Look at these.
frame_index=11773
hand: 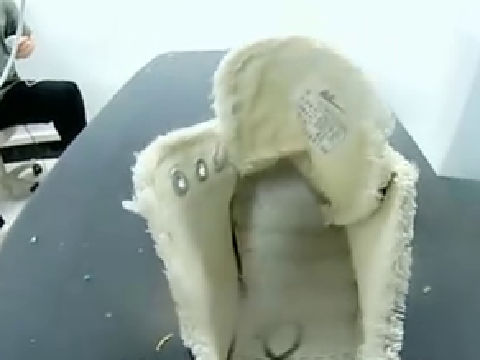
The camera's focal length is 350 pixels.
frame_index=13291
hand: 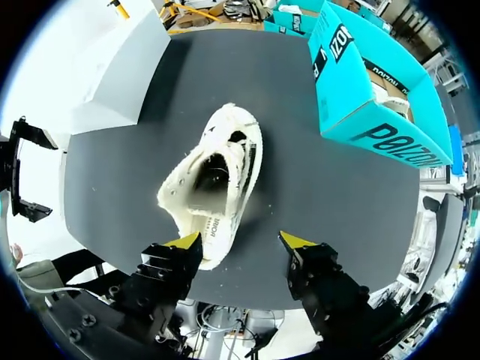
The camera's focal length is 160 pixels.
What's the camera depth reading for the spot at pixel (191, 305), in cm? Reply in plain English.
The camera is 70.9cm from the spot at pixel (191, 305).
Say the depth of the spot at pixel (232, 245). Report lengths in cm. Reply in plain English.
It's roughly 26.2cm from the lens.
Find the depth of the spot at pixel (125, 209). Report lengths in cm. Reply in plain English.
It's roughly 27.5cm from the lens.
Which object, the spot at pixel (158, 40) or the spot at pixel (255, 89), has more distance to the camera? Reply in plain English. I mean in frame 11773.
It would be the spot at pixel (158, 40).
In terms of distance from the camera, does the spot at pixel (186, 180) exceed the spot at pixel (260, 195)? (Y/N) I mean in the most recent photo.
N
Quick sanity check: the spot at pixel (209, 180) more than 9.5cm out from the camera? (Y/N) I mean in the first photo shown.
Y
